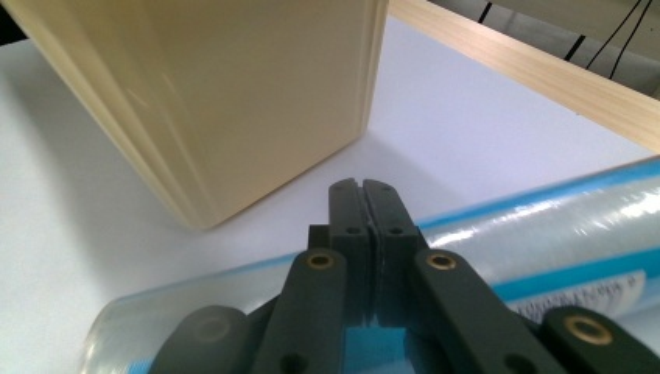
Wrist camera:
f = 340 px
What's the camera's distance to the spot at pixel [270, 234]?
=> 18.9 cm
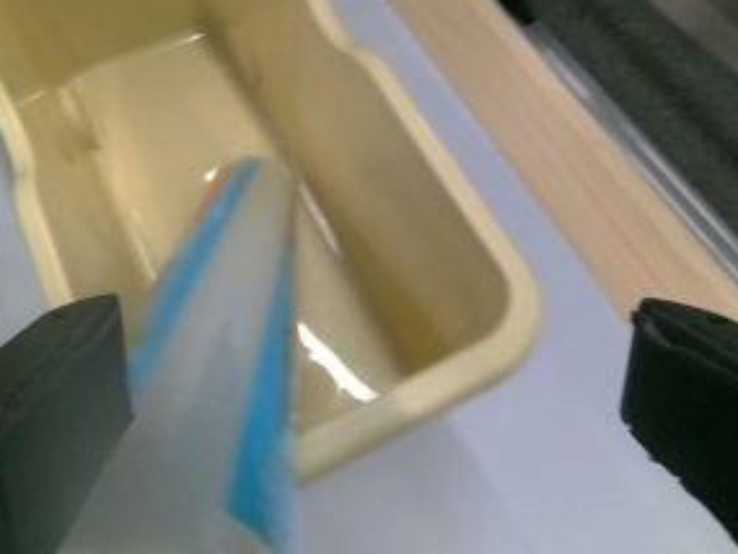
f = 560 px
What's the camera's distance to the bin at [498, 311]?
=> 22.0 cm
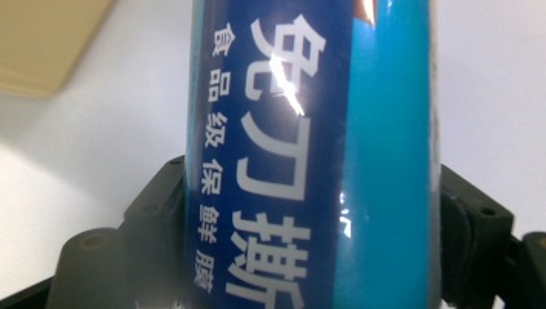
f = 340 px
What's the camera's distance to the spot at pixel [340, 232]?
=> 5.8 cm
